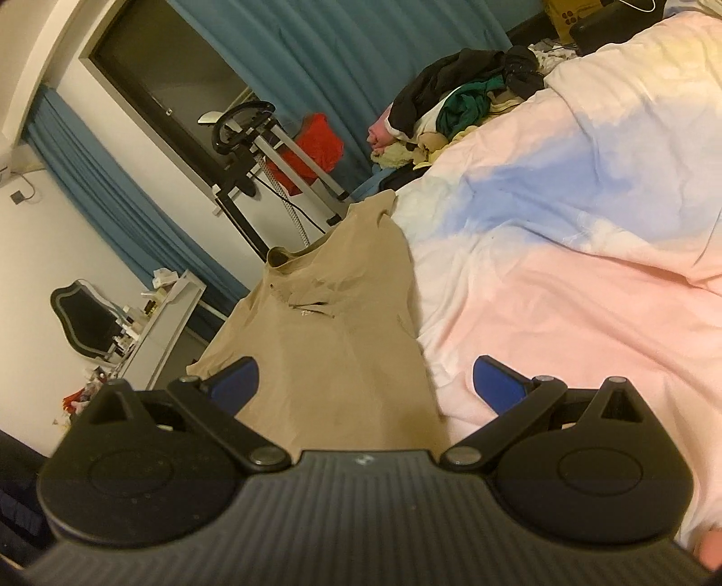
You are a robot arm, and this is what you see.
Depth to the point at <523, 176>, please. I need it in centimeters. About 37.0 centimeters from the camera.
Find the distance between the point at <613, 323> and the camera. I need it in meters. 0.184 meters from the camera.
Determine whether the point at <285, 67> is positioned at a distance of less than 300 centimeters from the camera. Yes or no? yes
